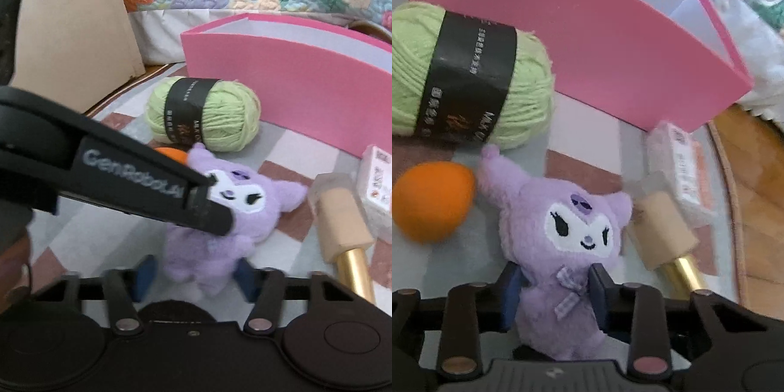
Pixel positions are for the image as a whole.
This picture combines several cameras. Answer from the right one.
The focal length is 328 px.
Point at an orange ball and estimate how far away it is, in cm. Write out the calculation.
Position in the image: (433, 200)
Edges: (429, 162), (436, 243)
Apparent size = √((436 − 429)² + (243 − 162)²) = 81 px
True size ≈ 4.0 cm
Distance from the camera = focal length × true size / apparent size = 328 × 4.0 / 81 = 16.2 cm
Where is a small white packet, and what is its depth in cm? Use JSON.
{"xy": [685, 170], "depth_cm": 26.1}
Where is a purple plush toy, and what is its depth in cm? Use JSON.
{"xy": [571, 240], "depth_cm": 14.5}
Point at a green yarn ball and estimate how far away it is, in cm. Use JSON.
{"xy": [453, 78], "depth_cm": 14.7}
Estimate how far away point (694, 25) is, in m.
0.326
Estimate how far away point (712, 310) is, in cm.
8.0
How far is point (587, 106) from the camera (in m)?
0.281
